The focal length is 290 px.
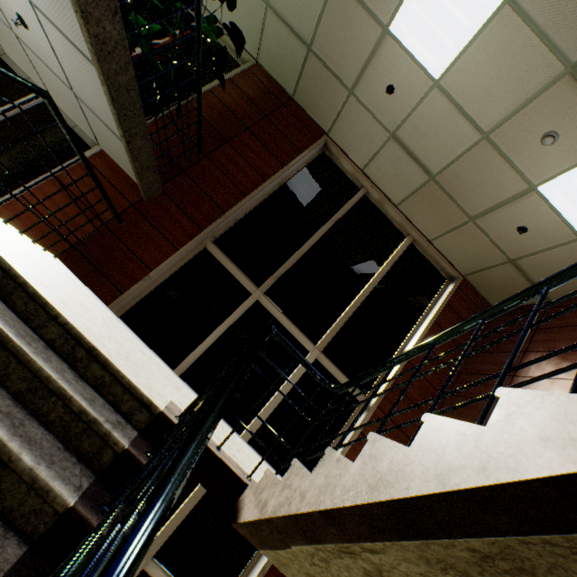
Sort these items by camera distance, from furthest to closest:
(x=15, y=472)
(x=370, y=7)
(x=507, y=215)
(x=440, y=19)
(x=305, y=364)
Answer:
(x=507, y=215) > (x=370, y=7) > (x=440, y=19) > (x=305, y=364) > (x=15, y=472)

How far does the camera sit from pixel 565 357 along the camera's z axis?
159 inches

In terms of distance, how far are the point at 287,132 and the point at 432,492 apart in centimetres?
590

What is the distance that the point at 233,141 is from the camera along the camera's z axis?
17.0 feet

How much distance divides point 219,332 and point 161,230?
181cm

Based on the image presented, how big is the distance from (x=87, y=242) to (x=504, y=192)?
20.4 ft

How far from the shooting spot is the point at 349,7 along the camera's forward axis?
13.3 feet

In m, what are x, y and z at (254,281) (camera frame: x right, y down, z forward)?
(-0.57, -0.11, 4.88)

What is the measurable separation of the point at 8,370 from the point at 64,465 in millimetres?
570

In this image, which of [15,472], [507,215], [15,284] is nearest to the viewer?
[15,472]

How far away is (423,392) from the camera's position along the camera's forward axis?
5094 millimetres

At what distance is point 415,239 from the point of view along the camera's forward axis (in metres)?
5.98

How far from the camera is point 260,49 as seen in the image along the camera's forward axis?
552 cm

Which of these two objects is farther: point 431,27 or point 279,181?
point 279,181

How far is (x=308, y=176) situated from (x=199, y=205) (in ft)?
7.37

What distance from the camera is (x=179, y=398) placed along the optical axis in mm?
2703

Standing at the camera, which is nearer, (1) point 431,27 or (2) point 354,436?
(1) point 431,27

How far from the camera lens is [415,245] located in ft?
19.7

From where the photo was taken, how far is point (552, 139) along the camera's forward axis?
3.52 metres

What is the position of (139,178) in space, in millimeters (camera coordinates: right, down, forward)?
(-2022, -1485, 3910)

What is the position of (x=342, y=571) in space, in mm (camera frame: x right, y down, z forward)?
(281, 1483, 1514)

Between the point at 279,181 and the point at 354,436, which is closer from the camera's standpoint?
the point at 354,436

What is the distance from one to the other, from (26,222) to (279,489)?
15.5 feet
